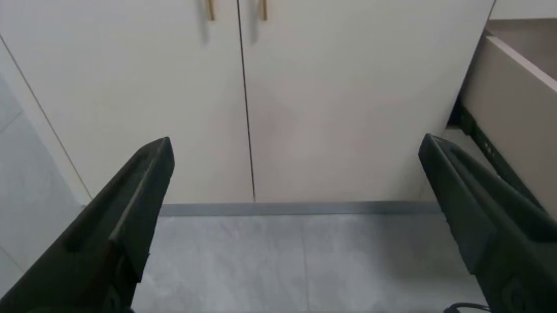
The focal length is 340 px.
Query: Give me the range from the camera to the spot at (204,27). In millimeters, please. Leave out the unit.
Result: 489
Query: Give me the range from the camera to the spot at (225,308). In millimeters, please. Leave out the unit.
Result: 694
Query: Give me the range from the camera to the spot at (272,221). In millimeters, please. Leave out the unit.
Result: 849
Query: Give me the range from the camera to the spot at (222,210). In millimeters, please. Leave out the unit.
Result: 855
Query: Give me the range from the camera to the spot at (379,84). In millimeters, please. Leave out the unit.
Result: 563
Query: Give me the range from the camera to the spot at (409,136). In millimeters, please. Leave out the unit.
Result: 635
